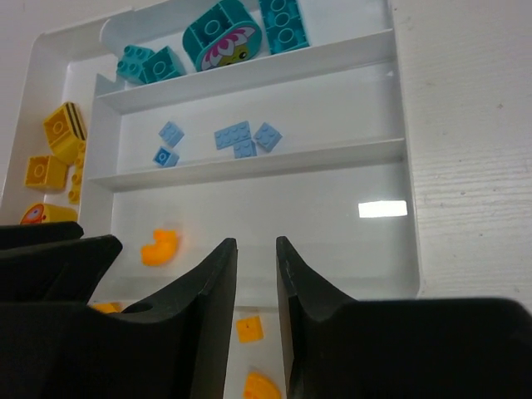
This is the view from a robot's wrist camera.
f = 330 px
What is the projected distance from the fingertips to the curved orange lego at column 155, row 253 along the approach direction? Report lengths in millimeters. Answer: 61 mm
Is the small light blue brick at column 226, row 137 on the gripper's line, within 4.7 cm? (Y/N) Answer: N
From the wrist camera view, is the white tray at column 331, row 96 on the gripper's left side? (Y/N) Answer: N
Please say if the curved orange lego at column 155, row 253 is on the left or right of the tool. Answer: left
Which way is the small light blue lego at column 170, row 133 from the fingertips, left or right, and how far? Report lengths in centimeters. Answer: left: 8.0 cm
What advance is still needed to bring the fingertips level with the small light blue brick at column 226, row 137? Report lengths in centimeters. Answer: 14.1 cm
